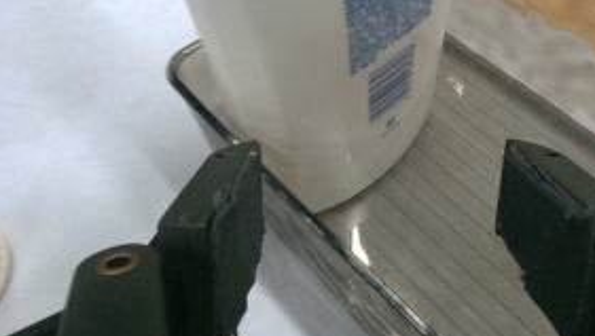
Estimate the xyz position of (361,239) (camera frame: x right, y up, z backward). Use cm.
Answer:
(2.9, -3.2, -20.4)

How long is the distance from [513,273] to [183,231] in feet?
0.537

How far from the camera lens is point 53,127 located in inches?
10.09

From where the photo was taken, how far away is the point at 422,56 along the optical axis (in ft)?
0.535

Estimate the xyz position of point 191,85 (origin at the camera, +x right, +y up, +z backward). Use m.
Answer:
(-0.036, 0.029, -0.164)

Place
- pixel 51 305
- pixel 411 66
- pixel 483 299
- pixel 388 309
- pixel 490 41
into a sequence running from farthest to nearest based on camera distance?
pixel 490 41 → pixel 51 305 → pixel 483 299 → pixel 411 66 → pixel 388 309

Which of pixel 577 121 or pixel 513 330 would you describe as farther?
pixel 577 121

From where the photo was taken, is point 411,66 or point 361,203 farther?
point 361,203

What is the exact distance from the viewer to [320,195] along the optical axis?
0.193m

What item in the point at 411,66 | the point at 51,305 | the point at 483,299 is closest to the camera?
the point at 411,66

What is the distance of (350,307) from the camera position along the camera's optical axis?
17.4 centimetres

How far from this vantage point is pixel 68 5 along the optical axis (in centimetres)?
30.4

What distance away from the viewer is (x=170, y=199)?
0.742ft

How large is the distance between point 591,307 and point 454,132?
164 mm

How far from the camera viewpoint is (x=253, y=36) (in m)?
0.117

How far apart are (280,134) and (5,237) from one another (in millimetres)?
155

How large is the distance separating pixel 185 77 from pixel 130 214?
3.53 inches

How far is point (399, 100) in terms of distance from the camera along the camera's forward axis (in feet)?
0.563

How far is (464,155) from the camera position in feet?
0.716

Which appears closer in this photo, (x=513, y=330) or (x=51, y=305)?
(x=513, y=330)

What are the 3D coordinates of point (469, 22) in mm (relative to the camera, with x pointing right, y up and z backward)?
(94, 80, -242)

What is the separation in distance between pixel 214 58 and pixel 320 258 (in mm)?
74

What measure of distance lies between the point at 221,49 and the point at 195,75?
0.136 ft
